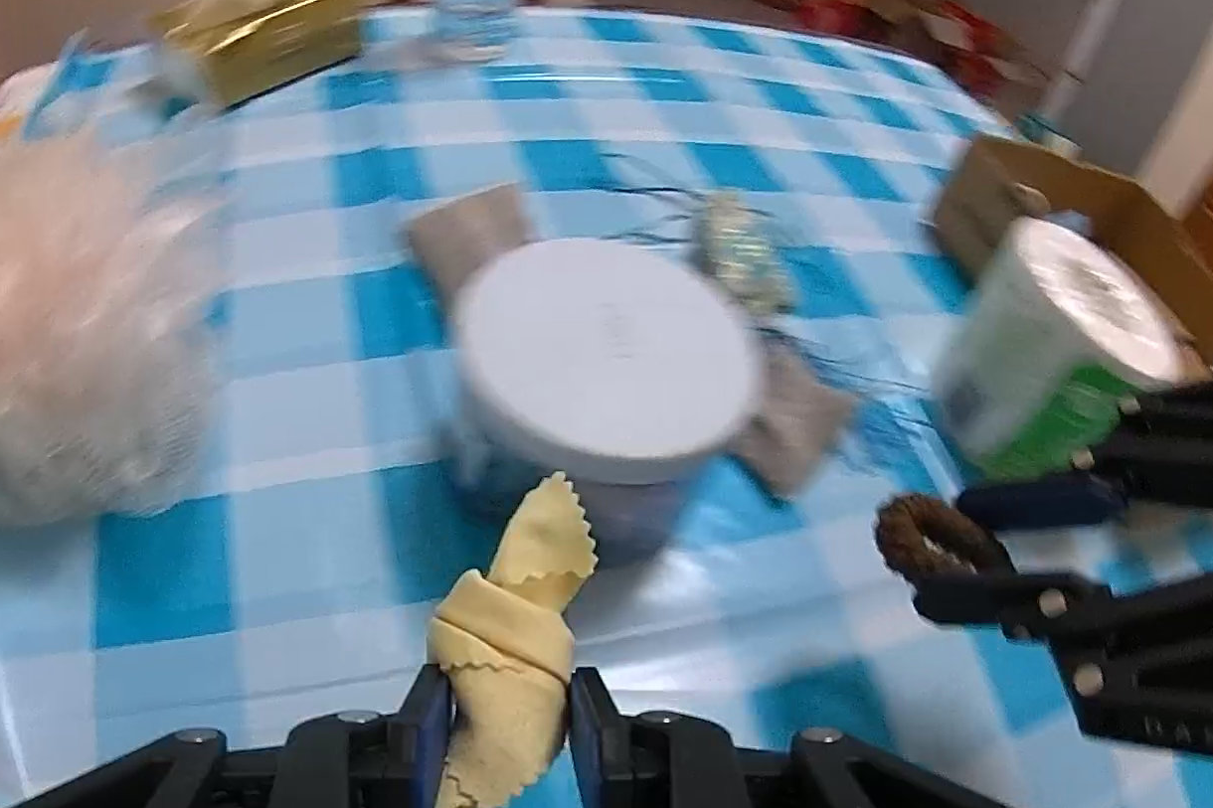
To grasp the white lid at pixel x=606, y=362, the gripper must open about 9.6 centimeters.
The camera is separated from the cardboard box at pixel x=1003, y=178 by 33.5 centimeters.
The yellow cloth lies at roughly 14.1 centimeters from the camera.
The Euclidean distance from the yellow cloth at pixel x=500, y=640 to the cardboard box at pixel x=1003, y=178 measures 41.3 centimeters.
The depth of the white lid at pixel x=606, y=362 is 21.9 centimeters.
